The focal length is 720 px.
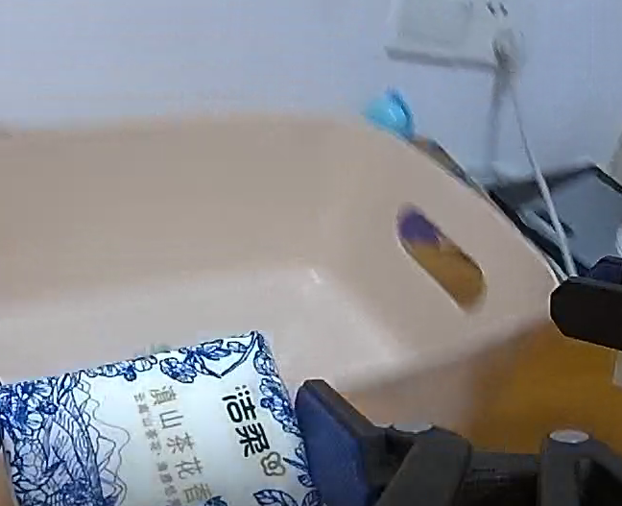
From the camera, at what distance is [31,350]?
0.381m

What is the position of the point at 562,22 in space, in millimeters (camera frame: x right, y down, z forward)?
(297, -252, 753)

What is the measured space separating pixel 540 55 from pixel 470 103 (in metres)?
0.105

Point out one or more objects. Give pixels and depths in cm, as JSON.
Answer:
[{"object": "blue-and-white floral tissue pack", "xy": [155, 452], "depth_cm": 12.9}]

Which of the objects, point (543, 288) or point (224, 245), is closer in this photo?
point (543, 288)

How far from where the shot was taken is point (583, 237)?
0.725 m

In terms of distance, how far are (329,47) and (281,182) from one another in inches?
10.60

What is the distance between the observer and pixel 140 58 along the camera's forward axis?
60.7 cm

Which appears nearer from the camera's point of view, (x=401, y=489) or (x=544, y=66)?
(x=401, y=489)

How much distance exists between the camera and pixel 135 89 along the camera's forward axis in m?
0.623

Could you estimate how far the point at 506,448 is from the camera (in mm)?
407

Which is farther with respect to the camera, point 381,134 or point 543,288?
point 381,134

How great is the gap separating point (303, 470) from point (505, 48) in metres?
0.686

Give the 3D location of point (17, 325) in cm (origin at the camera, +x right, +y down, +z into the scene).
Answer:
(-17.0, 4.4, 39.3)

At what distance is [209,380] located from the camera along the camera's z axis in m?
0.139

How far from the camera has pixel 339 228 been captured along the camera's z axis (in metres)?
0.475

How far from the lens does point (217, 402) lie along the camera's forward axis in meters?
0.137

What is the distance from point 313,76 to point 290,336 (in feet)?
1.064
